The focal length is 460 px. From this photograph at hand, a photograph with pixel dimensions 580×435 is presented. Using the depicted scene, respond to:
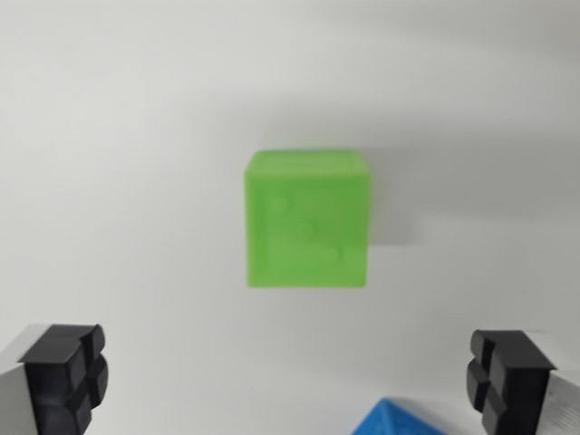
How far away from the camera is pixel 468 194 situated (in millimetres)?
248

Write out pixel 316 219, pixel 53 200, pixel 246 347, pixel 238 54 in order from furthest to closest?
pixel 246 347 → pixel 53 200 → pixel 238 54 → pixel 316 219

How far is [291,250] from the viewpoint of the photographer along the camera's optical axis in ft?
0.669

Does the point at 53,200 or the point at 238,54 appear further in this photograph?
the point at 53,200

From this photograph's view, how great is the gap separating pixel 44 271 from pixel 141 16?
15.0 centimetres

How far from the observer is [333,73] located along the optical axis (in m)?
0.232

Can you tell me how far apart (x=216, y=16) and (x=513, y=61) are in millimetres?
148

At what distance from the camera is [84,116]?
9.41 inches

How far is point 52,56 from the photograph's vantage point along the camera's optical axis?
0.231 m

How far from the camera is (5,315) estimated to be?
27.2 centimetres

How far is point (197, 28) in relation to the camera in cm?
22.7

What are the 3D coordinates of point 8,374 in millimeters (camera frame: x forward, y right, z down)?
(85, -53, 29)

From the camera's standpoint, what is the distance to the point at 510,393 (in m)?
0.091

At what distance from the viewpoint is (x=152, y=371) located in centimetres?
28.1

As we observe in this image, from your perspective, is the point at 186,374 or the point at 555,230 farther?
the point at 186,374

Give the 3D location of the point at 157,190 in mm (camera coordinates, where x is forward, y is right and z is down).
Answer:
(250, -76, -15)

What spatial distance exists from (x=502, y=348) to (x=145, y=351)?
9.08 inches

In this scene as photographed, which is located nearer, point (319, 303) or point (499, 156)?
point (499, 156)

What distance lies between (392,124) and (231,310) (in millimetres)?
139

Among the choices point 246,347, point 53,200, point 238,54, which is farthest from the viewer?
point 246,347

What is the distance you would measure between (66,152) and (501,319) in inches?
10.22

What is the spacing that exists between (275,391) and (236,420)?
0.033 meters

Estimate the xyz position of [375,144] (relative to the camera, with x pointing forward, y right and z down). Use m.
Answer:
(0.242, 0.041, -0.039)
